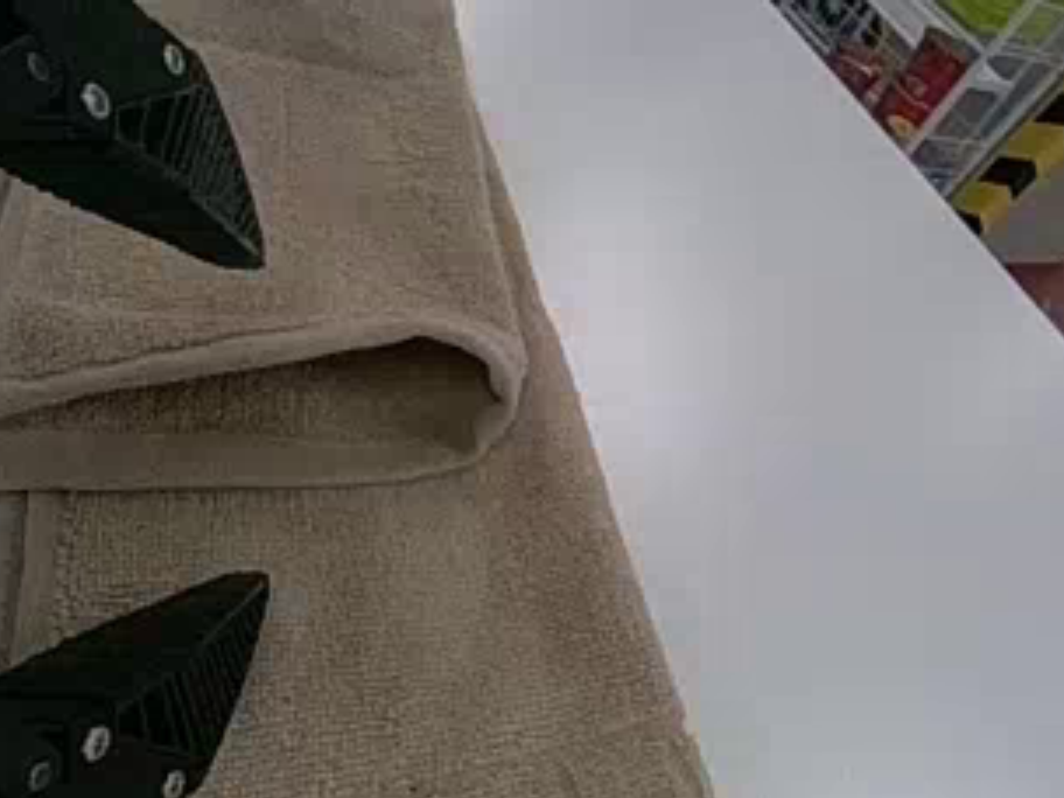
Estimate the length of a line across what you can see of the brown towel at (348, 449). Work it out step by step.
True size ~ 16.1 cm
Endpoints: (26, 557), (564, 378)
Size in pixels = sqrt((564 - 26)**2 + (557 - 378)**2) = 567 px
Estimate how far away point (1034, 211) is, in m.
2.243
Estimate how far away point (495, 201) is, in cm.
30.6
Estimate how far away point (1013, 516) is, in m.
0.335
